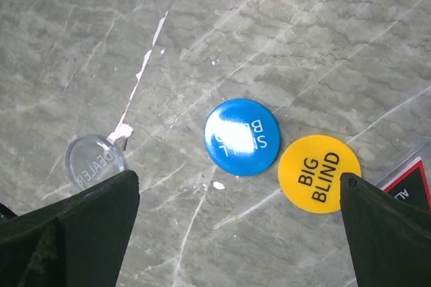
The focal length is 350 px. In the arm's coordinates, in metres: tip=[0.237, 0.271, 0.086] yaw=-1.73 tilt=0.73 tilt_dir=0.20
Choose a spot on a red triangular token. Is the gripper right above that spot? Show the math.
Red triangular token: at (410, 185)
Going straight down, the gripper lands at: (276, 144)
Error right in the image ≈ 0.078 m
Error up in the image ≈ -0.018 m
Image right, in the arm's axes = (cos(yaw), sin(yaw)) = (cos(-1.73), sin(-1.73)) = (-0.159, -0.987)
Image up, in the arm's axes = (-sin(yaw), cos(yaw)) = (0.987, -0.159)
Move = error right × image right + error up × image up = 0.078 × (-0.159, -0.987) + (-0.018) × (0.987, -0.159) = (-0.030, -0.074) m
New position = tip + move = (0.237, 0.271) + (-0.030, -0.074) = (0.207, 0.197) m
Distance to move = √((-0.030)² + (-0.074)²) = 0.080 m
Lined up (within 0.02 m)? 0.080 ≥ 0.02, so no
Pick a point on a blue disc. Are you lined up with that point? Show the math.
Blue disc: at (242, 137)
Going straight down, the gripper lands at: (276, 144)
Error right in the image ≈ -0.022 m
Error up in the image ≈ 0.004 m
Image right, in the arm's axes = (cos(yaw), sin(yaw)) = (cos(-1.73), sin(-1.73)) = (-0.159, -0.987)
Image up, in the arm's axes = (-sin(yaw), cos(yaw)) = (0.987, -0.159)
Move = error right × image right + error up × image up = -0.022 × (-0.159, -0.987) + 0.004 × (0.987, -0.159) = (0.007, 0.021) m
New position = tip + move = (0.237, 0.271) + (0.007, 0.021) = (0.244, 0.292) m
Distance to move = √(0.007² + 0.021²) = 0.022 m
Lined up (within 0.02 m)? 0.022 ≥ 0.02, so no
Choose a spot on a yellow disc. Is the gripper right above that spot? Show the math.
Yellow disc: at (319, 173)
Going straight down, the gripper lands at: (276, 144)
Error right in the image ≈ 0.027 m
Error up in the image ≈ -0.017 m
Image right, in the arm's axes = (cos(yaw), sin(yaw)) = (cos(-1.73), sin(-1.73)) = (-0.159, -0.987)
Image up, in the arm's axes = (-sin(yaw), cos(yaw)) = (0.987, -0.159)
Move = error right × image right + error up × image up = 0.027 × (-0.159, -0.987) + (-0.017) × (0.987, -0.159) = (-0.021, -0.024) m
New position = tip + move = (0.237, 0.271) + (-0.021, -0.024) = (0.216, 0.247) m
Distance to move = √((-0.021)² + (-0.024)²) = 0.032 m
Lined up (within 0.02 m)? 0.032 ≥ 0.02, so no
